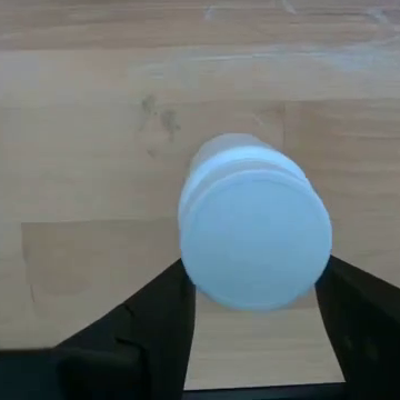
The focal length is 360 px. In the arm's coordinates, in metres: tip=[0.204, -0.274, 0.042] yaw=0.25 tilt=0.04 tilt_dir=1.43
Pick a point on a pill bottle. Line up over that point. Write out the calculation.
Pill bottle: at (256, 234)
Where the gripper would land: (253, 266)
Offset right in the image ≈ -0.002 m
Offset up in the image ≈ 0.018 m
Image right, in the arm's axes = (cos(yaw), sin(yaw)) = (cos(0.25), sin(0.25)) = (0.969, 0.247)
Image up, in the arm's axes = (-sin(yaw), cos(yaw)) = (-0.247, 0.969)
Move = offset right × image right + offset up × image up = -0.002 × (0.969, 0.247) + 0.018 × (-0.247, 0.969) = (-0.006, 0.017) m
Target = tip + move = (0.204, -0.274) + (-0.006, 0.017) = (0.198, -0.257) m
Length of the move = √((-0.006)² + 0.017²) = 0.018 m
Lined up to begin with (within 0.02 m)? 0.018 < 0.02, so yes
